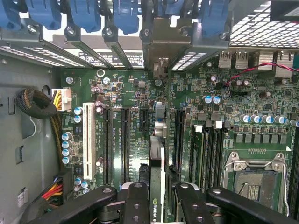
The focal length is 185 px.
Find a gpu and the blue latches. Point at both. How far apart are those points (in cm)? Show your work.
Gpu: at (156, 163), depth ≈ 13.6 cm
Blue latches: at (126, 14), depth ≈ 8.3 cm
Gap in the image plane ≈ 8.4 cm
Depth gap = 13.6 - 8.3 = 5.3 cm
Distance = √(gap in the image plane² + depth gap²) = √(8.4² + 5.3²) = 9.9 cm
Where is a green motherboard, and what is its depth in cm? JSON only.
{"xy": [130, 93], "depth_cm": 21.0}
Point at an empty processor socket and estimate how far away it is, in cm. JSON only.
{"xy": [254, 179], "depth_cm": 22.0}
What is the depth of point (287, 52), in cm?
17.7
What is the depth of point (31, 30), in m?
0.096
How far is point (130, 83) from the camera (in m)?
0.209
